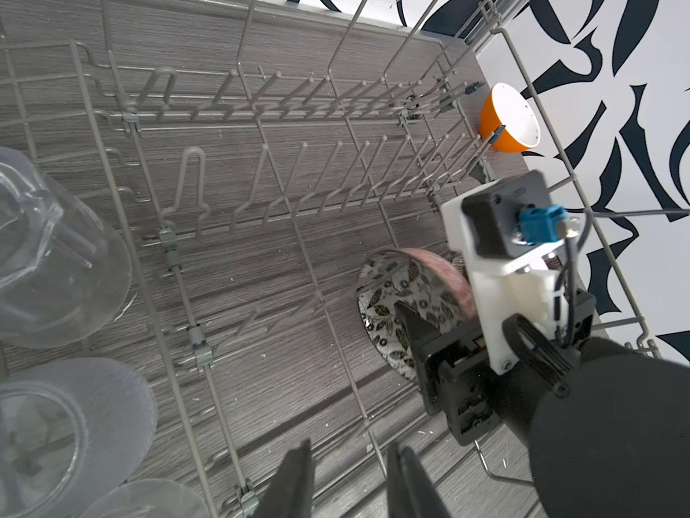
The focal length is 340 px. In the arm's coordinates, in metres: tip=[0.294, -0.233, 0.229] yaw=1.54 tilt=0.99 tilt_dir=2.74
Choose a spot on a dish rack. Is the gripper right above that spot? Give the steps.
Dish rack: pixel (213, 149)
Going straight down, the gripper lands at: (222, 453)
Gap right in the image: about -0.039 m
Gap up in the image: about 0.255 m
Image right, in the arm's axes = (cos(yaw), sin(yaw)) = (cos(1.54), sin(1.54)) = (0.031, 1.000)
Image up, in the arm's axes = (-sin(yaw), cos(yaw)) = (-1.000, 0.031)
Move = gap right * image right + gap up * image up = -0.039 * (0.031, 1.000) + 0.255 * (-1.000, 0.031) = (-0.256, -0.031) m
New position = tip + move = (0.294, -0.233) + (-0.256, -0.031) = (0.038, -0.264) m
Distance to move = sqrt((-0.256)^2 + (-0.031)^2) = 0.258 m
Lined up (within 0.02 m)? 0.258 >= 0.02, so no
